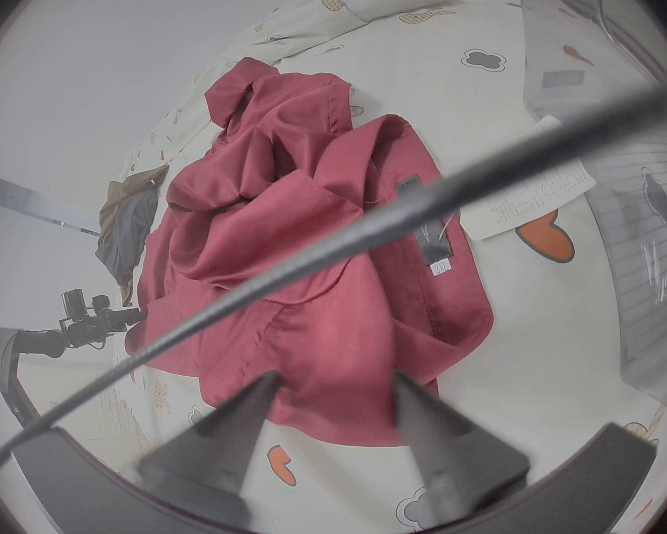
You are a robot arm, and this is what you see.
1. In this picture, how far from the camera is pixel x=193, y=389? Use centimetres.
Close to 20.5 centimetres.
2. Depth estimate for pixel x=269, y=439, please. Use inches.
It's roughly 5.5 inches from the lens.
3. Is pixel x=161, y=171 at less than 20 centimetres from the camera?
no
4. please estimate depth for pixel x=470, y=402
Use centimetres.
Somewhere near 8.6 centimetres.
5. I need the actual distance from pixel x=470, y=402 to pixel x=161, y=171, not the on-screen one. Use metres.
About 0.904 metres apart.
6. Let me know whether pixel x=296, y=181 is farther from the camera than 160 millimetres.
no
